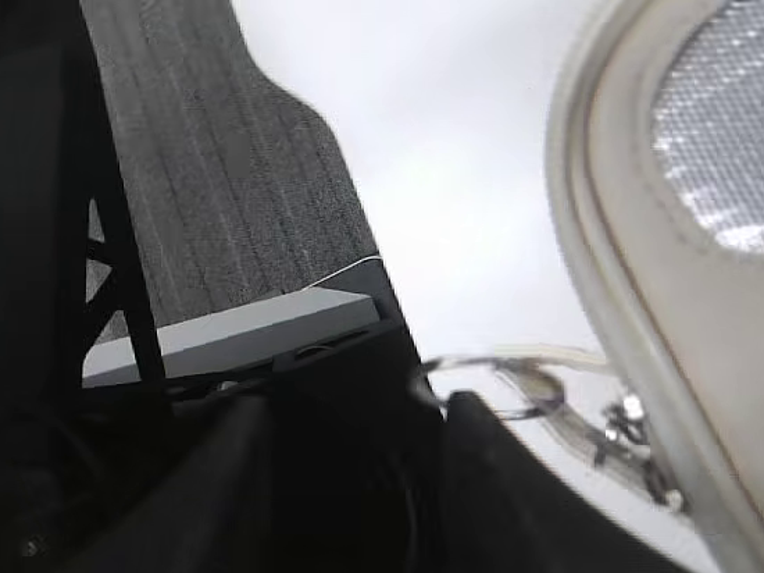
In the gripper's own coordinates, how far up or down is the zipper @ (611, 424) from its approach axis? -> 6.6 centimetres down
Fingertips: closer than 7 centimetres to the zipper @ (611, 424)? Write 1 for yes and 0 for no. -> 0
